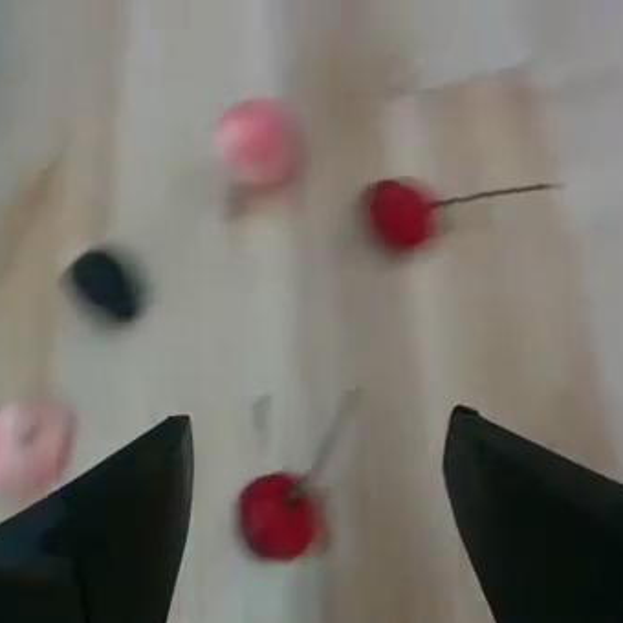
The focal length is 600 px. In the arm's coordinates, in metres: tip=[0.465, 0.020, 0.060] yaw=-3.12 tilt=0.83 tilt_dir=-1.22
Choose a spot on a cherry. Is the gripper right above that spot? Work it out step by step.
Cherry: pixel (277, 513)
Where the gripper would land: (378, 496)
Gap right in the image ≈ -0.025 m
Gap up in the image ≈ -0.005 m
Image right, in the arm's axes = (cos(yaw), sin(yaw)) = (cos(-3.12), sin(-3.12)) = (-1.000, -0.022)
Image up, in the arm's axes = (-sin(yaw), cos(yaw)) = (0.022, -1.000)
Move = gap right × image right + gap up × image up = -0.025 × (-1.000, -0.022) + (-0.005) × (0.022, -1.000) = (0.025, 0.006) m
New position = tip + move = (0.465, 0.020) + (0.025, 0.006) = (0.490, 0.026) m
Distance to move = √(0.025² + 0.006²) = 0.026 m
Lined up (within 0.02 m)? 0.026 ≥ 0.02, so no
